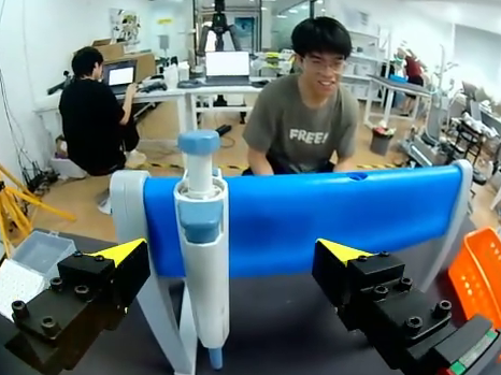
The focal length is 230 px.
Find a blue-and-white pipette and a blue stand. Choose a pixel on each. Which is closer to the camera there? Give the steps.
Blue-and-white pipette: at (202, 245), depth ≈ 9.5 cm
Blue stand: at (304, 214), depth ≈ 12.6 cm
Compare the depths: 9.5 < 12.6
Closer: blue-and-white pipette
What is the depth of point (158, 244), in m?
0.128
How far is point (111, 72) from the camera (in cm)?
168.3
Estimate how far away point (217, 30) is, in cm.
252.6
